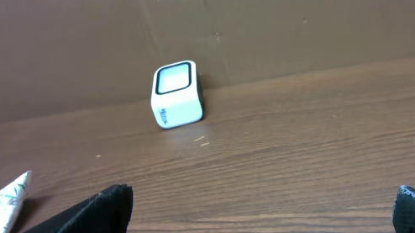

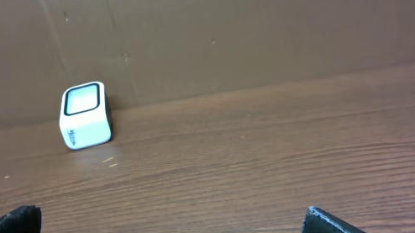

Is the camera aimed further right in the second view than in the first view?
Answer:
yes
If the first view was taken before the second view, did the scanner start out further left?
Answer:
no
